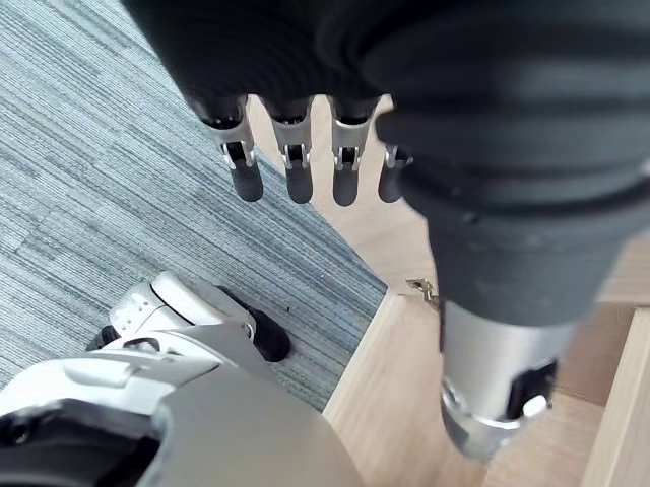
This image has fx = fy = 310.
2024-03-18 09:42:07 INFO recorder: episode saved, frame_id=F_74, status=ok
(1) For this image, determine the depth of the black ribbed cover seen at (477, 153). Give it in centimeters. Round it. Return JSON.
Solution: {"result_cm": 5}
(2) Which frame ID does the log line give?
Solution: The log line gives the frame ID F_74.
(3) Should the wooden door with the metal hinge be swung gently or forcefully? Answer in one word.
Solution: Gently
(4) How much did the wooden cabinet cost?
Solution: I can't tell the cabinet's price from a photo.
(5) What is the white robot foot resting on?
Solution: It is resting on the striped blue-grey carpet.
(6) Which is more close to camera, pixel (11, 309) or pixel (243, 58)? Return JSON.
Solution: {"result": "pixel (243, 58)"}
